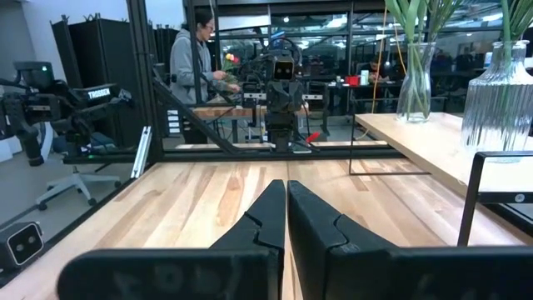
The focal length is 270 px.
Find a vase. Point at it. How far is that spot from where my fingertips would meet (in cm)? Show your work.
Where the fingertips would meet: at (291, 193), depth ≈ 10.9 cm
Vase: at (413, 111), depth ≈ 54.0 cm
Ahead = object depth - fingertip depth = 54.0 - 10.9 = 43.1 cm
Right of the fingertips ≈ 28.8 cm
Down from the fingertips ≈ -9.1 cm
Total distance = √(ahead² + right² + down²) = √(43.1² + 28.8² + (-9.1)²) = 52.6 cm
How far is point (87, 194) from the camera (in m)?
2.37
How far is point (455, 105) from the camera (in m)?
4.51
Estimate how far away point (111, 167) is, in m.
0.77
